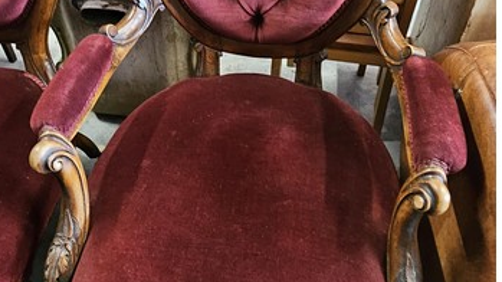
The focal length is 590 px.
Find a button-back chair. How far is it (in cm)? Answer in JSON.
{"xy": [17, 17], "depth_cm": 124.9}
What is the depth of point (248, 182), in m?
1.040
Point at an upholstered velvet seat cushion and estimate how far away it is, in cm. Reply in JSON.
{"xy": [243, 225], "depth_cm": 98.0}
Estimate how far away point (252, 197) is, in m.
1.016
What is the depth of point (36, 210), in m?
1.076
